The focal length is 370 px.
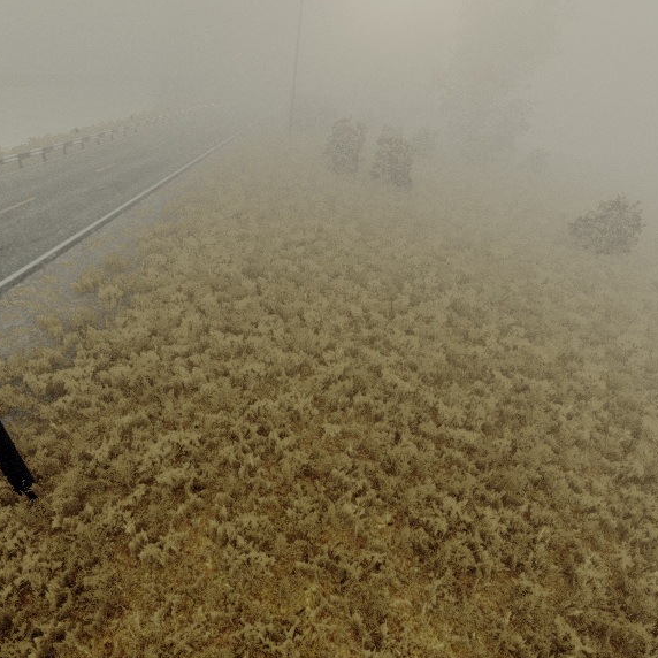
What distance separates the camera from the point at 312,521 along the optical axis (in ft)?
20.2

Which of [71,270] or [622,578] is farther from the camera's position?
[71,270]

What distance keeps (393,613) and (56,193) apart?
20744 mm

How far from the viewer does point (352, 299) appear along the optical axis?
13.1 m

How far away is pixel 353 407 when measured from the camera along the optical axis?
352 inches

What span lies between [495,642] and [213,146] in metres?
33.8

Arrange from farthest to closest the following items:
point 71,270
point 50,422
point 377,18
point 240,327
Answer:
point 377,18
point 71,270
point 240,327
point 50,422

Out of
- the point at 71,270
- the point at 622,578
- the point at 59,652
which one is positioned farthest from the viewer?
the point at 71,270

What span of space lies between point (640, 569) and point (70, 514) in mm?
9783

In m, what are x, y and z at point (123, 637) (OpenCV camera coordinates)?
(-2.81, 4.22, 4.92)

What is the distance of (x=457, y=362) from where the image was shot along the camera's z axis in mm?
10704

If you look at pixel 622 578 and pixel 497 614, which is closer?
pixel 497 614

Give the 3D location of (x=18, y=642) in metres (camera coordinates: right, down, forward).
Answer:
(-3.94, 3.98, 4.52)

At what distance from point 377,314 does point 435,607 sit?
7.50 metres

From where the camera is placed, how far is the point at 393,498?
688 centimetres

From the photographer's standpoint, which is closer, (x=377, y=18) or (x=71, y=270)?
(x=71, y=270)

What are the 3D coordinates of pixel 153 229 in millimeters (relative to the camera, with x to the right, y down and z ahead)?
(-7296, -4127, 15011)

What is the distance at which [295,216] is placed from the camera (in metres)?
18.7

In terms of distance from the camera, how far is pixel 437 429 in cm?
836

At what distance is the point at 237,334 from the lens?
10615 millimetres

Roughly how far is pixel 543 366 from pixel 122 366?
36.5 feet
